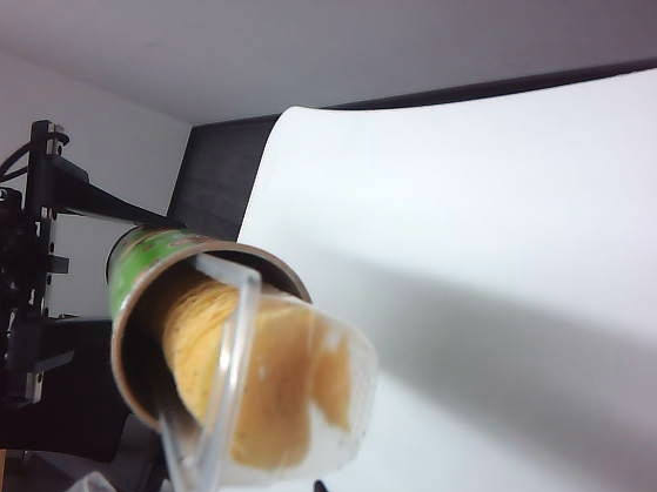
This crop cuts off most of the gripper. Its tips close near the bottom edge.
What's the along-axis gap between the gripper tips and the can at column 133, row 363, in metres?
0.079 metres

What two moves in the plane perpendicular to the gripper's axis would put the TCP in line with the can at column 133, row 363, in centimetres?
4.6 centimetres to the left / 3.9 centimetres down

